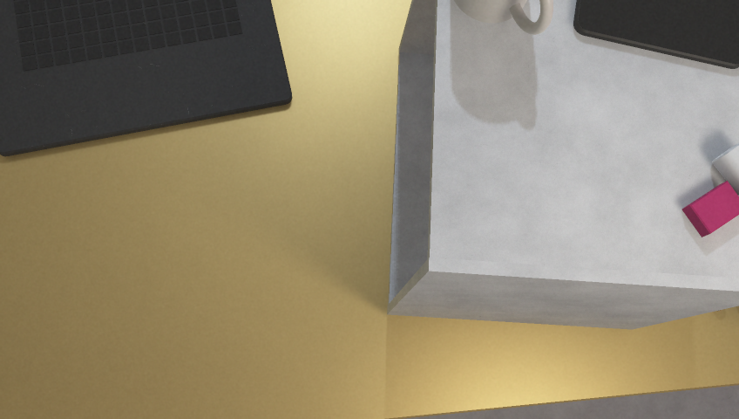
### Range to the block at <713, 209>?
60.2 cm.

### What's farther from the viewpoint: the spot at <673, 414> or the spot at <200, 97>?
The spot at <673, 414>.

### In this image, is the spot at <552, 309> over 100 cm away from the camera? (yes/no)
No.

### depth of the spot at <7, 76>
89.3 cm.

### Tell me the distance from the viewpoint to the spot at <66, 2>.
92.1 cm.

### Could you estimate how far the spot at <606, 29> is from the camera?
64.2 cm.

